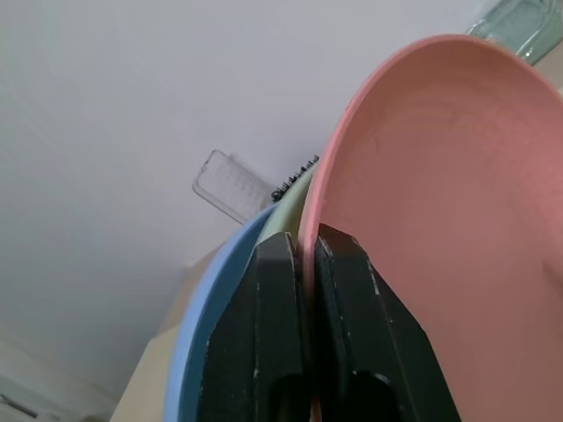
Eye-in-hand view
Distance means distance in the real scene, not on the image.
[INFO] line length the spot at <287, 235> to the spot at <501, 3>: 564 millimetres
[INFO] lens-to-spot at <501, 3> distance: 518 millimetres
[INFO] camera proximity the spot at <123, 179> vs the spot at <551, 124>: the spot at <551, 124>
